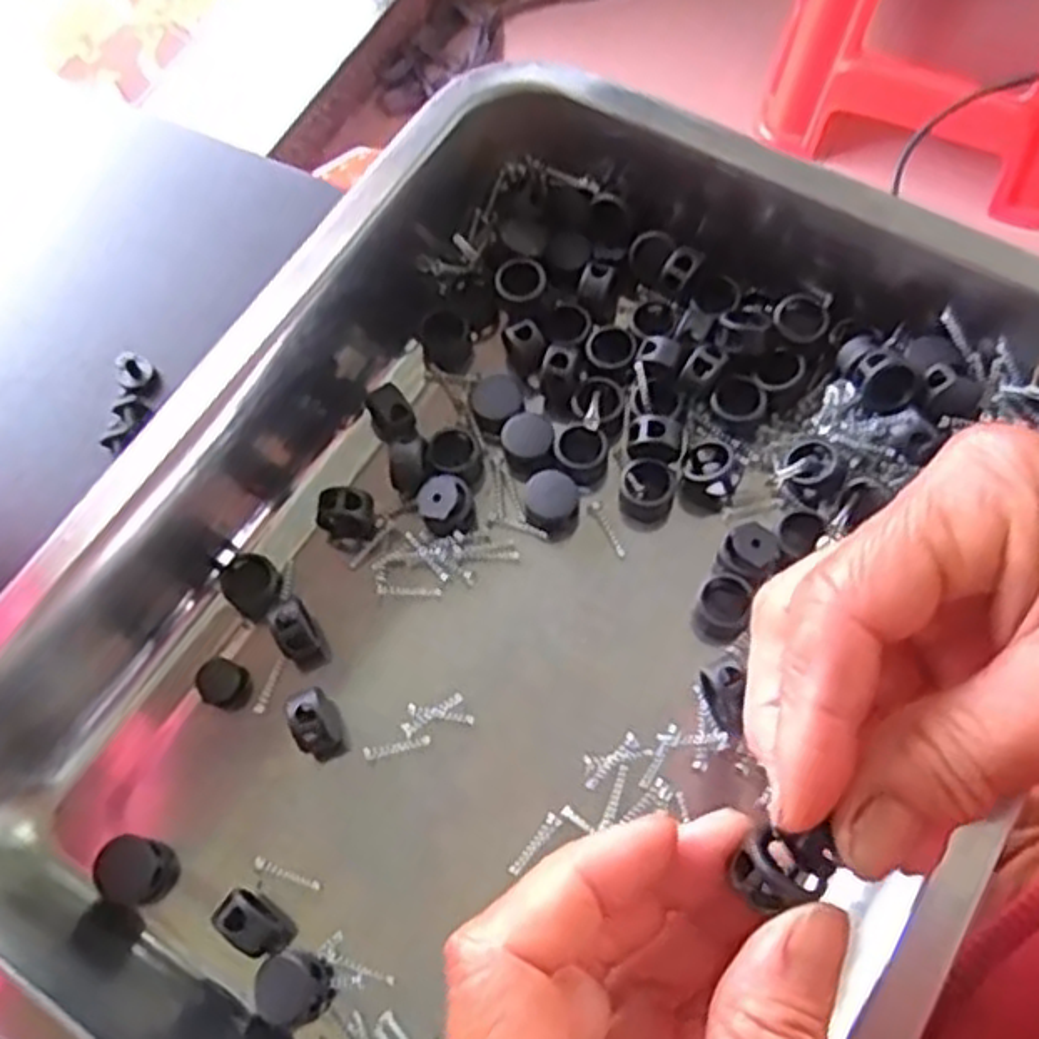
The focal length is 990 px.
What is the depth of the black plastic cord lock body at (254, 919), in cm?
25.8
